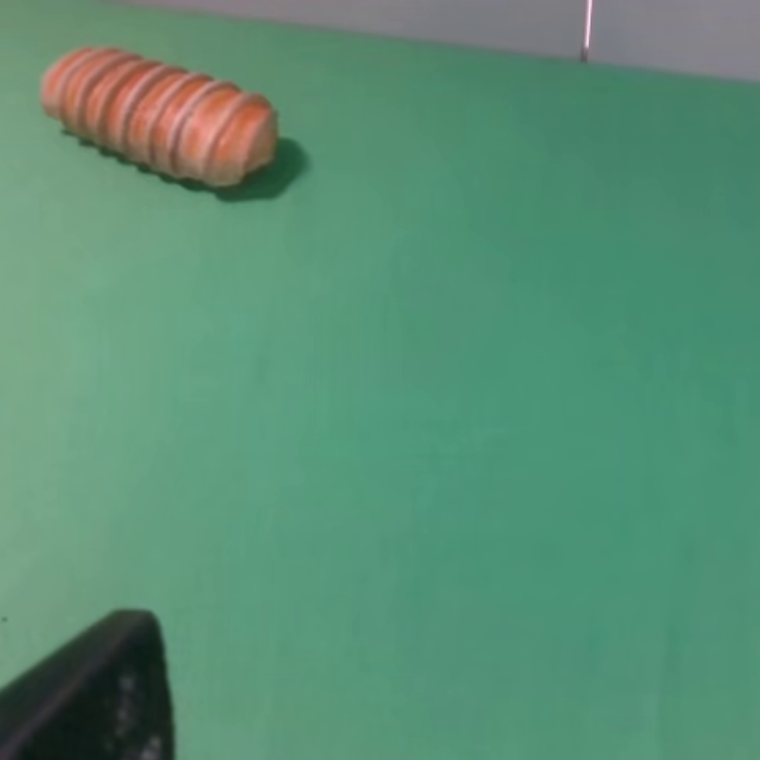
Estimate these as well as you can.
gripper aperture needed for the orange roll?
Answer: ~2.3 inches
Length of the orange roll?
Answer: ~5.5 inches
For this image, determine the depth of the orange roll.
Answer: ~21.3 inches
